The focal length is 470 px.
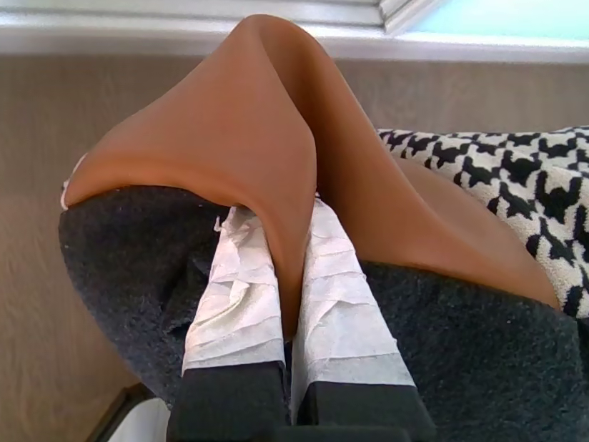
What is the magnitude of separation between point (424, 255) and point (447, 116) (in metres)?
1.100

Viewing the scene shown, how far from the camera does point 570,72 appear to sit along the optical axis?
54.00 inches

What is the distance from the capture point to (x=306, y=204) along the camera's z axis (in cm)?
12.3

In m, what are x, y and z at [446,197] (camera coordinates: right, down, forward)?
(0.052, -0.008, 0.169)

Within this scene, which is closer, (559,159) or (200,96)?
(200,96)

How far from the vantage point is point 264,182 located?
120 mm

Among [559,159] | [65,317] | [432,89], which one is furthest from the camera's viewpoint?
[432,89]

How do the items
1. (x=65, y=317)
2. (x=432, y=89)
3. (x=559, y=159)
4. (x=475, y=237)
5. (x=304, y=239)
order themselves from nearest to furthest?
(x=304, y=239) → (x=475, y=237) → (x=559, y=159) → (x=65, y=317) → (x=432, y=89)

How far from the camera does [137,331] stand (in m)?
0.138

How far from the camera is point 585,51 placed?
128.3cm

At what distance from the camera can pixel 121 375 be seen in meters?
0.739

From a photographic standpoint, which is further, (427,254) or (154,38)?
(154,38)

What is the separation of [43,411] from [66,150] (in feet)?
1.393

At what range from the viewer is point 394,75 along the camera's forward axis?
3.592 ft

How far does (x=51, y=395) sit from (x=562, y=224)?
29.65 inches

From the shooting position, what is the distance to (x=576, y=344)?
0.479 ft

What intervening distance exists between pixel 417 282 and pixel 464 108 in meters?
1.152

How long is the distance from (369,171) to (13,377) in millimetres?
746

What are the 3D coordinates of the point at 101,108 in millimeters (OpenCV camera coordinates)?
(-332, -194, 765)

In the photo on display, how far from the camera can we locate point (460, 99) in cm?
118.6

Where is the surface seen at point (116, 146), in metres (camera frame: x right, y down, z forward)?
(-0.055, -0.023, 0.137)

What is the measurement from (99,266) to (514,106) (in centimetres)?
132.2
